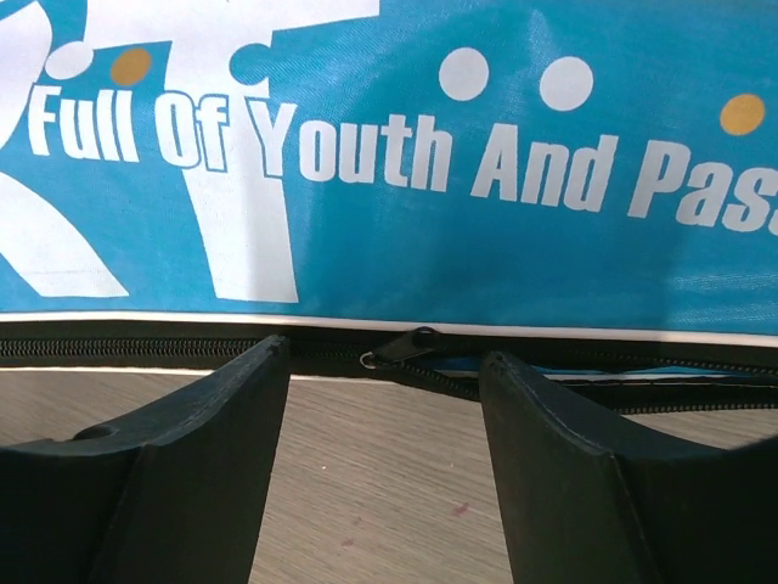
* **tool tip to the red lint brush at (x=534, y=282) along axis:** Not in the image
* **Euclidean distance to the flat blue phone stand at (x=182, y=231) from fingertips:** Not in view
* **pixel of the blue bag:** (x=401, y=231)
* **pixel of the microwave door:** No microwave door in this image
